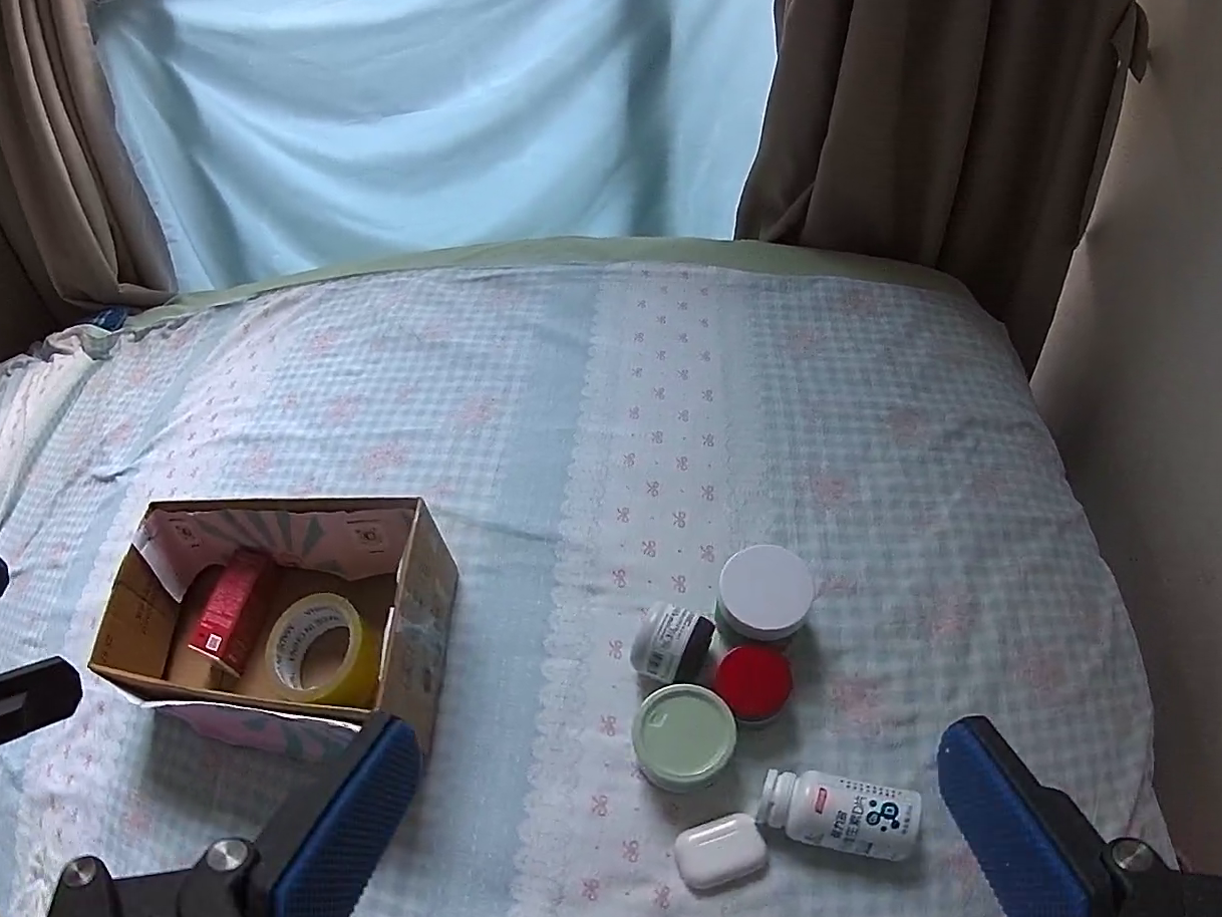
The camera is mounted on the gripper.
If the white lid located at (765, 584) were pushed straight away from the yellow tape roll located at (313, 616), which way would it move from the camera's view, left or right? right
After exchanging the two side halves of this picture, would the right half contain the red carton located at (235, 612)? yes
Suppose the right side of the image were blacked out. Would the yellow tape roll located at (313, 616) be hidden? no
